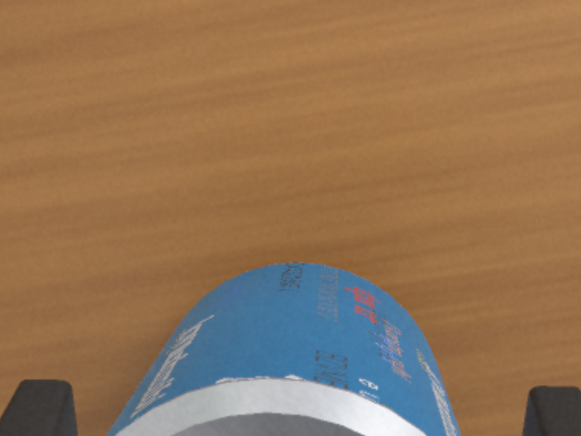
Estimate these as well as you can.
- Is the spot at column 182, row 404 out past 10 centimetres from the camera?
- Yes.
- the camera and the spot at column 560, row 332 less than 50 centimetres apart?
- Yes.
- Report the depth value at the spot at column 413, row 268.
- About 26.2 centimetres.
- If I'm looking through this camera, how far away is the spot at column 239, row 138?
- About 26.0 centimetres.
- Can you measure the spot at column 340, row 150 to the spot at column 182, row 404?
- About 11.4 centimetres.
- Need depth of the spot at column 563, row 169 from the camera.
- About 25.7 centimetres.
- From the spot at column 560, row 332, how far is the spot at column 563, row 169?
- About 4.2 centimetres.
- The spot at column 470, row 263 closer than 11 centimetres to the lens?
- No.
